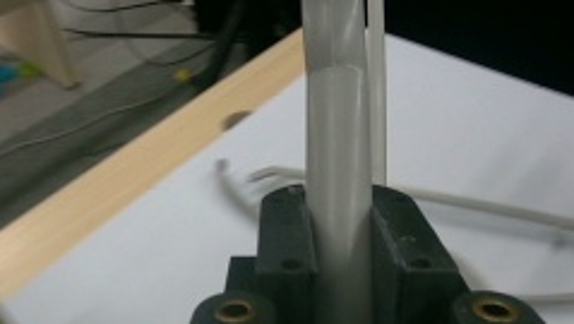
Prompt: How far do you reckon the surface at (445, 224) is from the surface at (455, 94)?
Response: The segment joining the surface at (445, 224) and the surface at (455, 94) has a length of 206 mm.

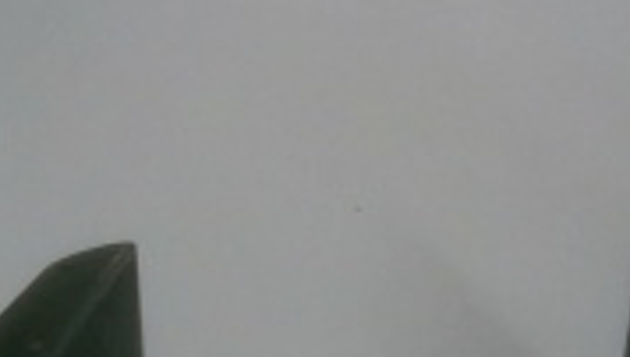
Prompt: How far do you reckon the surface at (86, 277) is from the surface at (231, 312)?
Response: The segment joining the surface at (86, 277) and the surface at (231, 312) has a length of 124 mm.

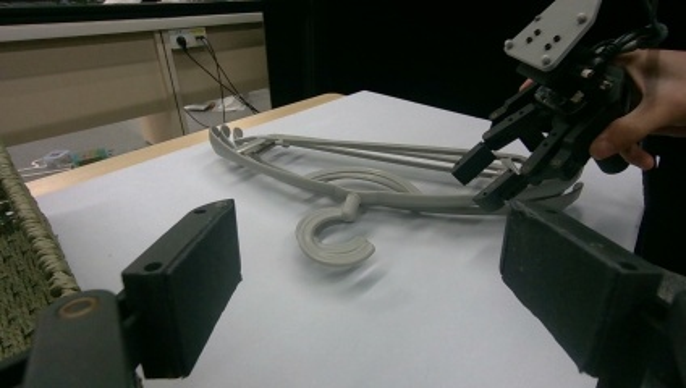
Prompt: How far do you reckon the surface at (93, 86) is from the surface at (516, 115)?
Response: The segment joining the surface at (93, 86) and the surface at (516, 115) has a length of 1644 mm.

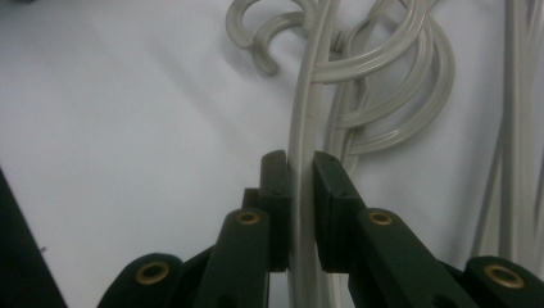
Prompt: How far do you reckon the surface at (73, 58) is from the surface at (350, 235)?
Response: The segment joining the surface at (73, 58) and the surface at (350, 235) has a length of 240 mm.

